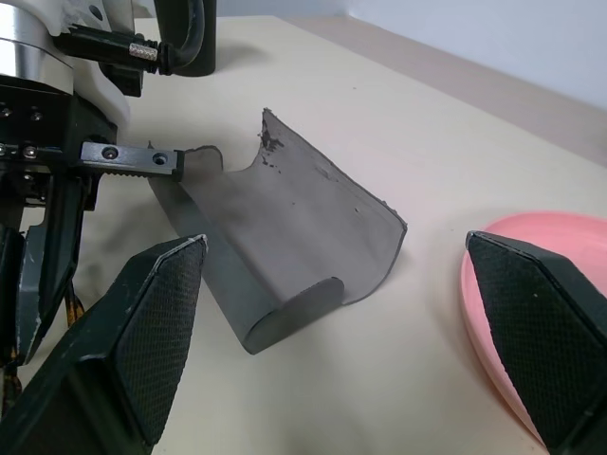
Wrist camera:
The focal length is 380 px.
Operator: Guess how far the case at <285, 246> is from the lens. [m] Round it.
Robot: 0.25 metres
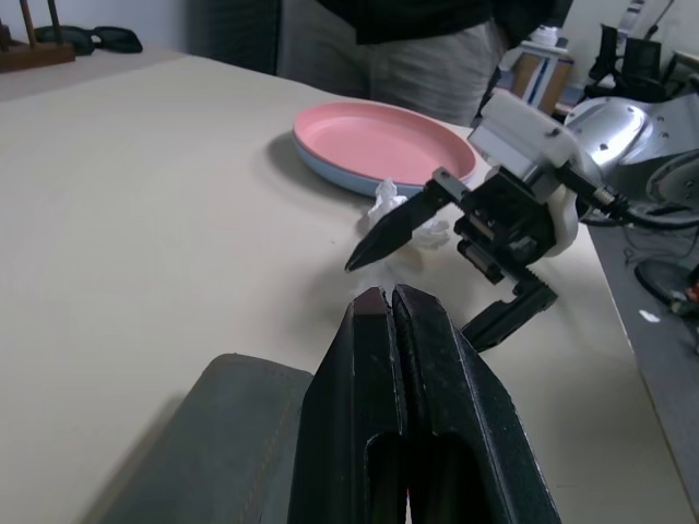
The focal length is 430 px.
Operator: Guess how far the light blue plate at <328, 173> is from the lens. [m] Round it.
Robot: 0.40 metres
